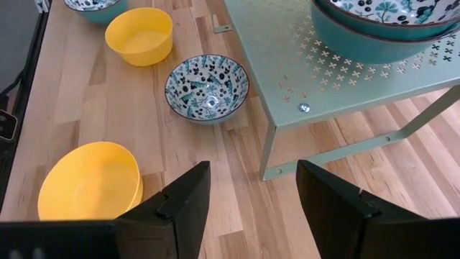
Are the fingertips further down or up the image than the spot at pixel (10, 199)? The fingertips are further up in the image.
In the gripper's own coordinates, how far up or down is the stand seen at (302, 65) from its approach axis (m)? The gripper should go 0.035 m up.
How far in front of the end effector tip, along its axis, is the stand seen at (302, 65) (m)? 0.132 m more.
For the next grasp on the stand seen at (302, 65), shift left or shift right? Should be right.
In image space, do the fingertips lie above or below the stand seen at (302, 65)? The fingertips appear below the stand seen at (302, 65) in the frame.
